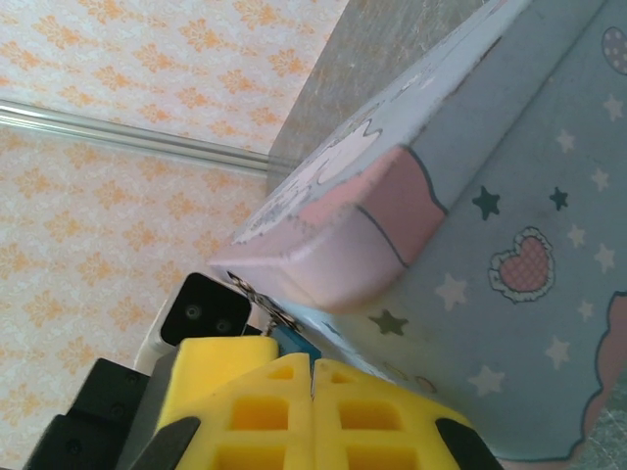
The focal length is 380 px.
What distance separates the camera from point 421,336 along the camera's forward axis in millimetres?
83

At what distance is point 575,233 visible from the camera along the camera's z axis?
9.4 centimetres

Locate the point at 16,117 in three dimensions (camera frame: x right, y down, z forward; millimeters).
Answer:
(-530, -200, 668)

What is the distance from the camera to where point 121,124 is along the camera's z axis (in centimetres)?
72.2

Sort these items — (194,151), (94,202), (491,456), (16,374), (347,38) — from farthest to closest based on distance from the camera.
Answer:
(194,151) > (94,202) > (16,374) > (347,38) > (491,456)

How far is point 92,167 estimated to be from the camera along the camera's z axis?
0.708 m

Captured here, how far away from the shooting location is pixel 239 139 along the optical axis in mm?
765

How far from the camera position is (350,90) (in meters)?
0.409

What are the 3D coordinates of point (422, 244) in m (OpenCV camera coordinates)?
(0.022, 0.003, 0.079)

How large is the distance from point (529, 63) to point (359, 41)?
1.167ft

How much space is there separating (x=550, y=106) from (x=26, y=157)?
82.1 centimetres

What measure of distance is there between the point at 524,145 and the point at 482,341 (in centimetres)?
4.6

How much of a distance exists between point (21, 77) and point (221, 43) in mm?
351

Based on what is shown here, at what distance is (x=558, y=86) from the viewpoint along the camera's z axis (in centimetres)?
9.2

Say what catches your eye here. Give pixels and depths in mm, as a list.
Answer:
- pale blue-and-pink tin [510, 196]: 88 mm
- padlock [294, 344]: 119 mm

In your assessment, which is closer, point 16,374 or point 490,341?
point 490,341

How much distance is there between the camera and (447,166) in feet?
0.266

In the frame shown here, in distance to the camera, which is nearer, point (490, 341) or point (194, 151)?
point (490, 341)
